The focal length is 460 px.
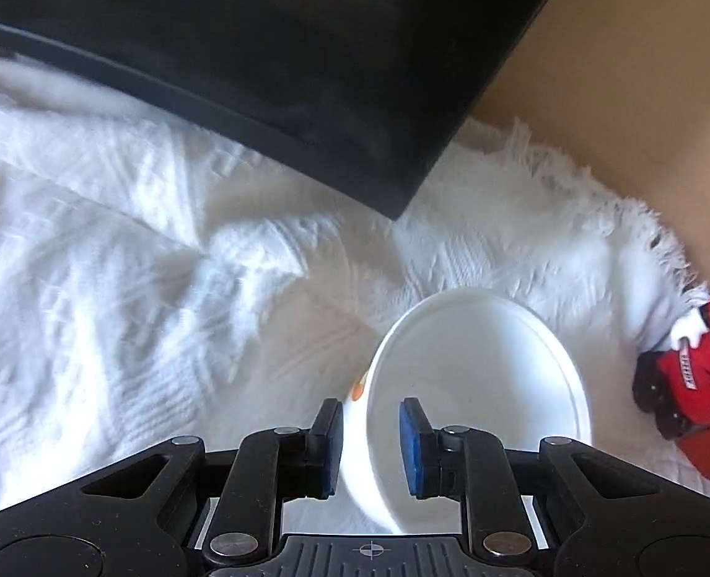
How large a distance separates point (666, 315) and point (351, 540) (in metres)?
0.403

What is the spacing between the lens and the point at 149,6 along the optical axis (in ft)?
0.575

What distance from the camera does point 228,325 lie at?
0.733 feet

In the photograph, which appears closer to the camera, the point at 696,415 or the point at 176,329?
the point at 176,329

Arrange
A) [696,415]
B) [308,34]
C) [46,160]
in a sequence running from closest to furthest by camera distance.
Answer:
[308,34] → [46,160] → [696,415]

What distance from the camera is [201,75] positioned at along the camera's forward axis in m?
0.200

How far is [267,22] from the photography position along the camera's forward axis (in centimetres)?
17.7

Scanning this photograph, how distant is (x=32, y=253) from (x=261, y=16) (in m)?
0.165

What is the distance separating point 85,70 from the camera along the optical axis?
0.202 metres

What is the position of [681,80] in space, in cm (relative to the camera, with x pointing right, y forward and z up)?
(22.7, 24.0, 14.9)

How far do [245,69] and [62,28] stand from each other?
0.380 feet

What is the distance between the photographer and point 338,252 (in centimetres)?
26.5

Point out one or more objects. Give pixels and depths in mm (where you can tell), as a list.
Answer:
- white textured cloth (59,273): 203 mm
- white plastic bowl (477,378)
- black monitor (245,25): 180 mm

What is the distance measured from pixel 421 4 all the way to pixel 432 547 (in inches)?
7.30

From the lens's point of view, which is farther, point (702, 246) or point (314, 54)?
point (702, 246)

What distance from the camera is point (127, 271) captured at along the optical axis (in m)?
0.216

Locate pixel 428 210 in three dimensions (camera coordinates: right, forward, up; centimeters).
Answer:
(4.6, 28.9, 5.0)

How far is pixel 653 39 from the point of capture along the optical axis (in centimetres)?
23.0
